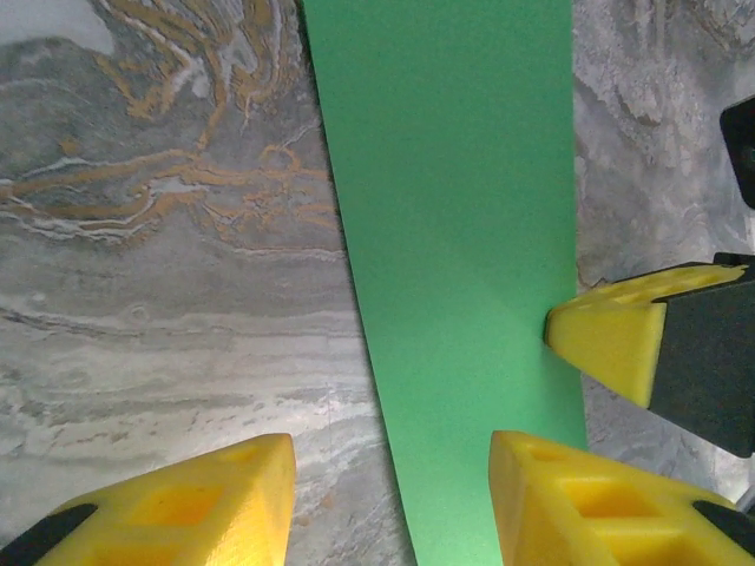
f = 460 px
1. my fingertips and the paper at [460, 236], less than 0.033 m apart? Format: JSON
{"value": false}
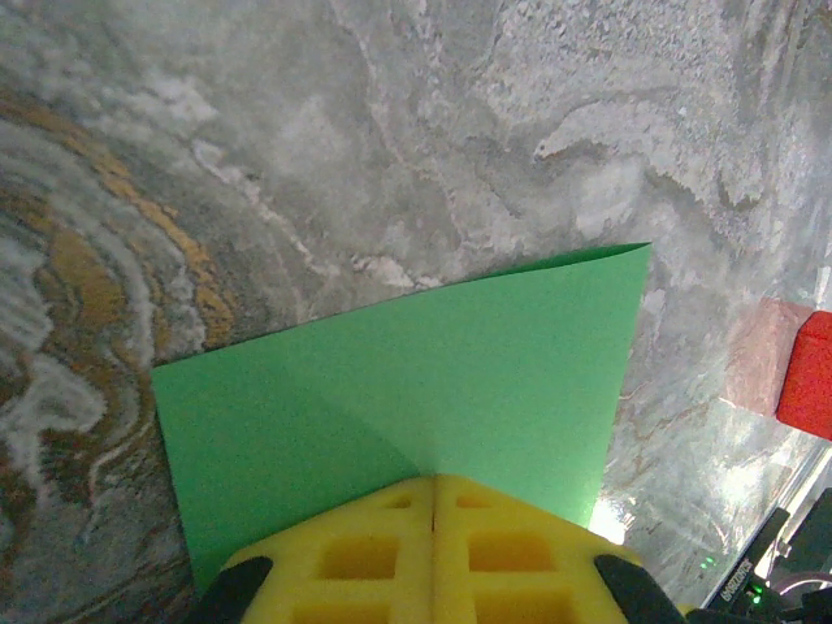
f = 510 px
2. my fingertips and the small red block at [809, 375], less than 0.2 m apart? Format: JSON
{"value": false}
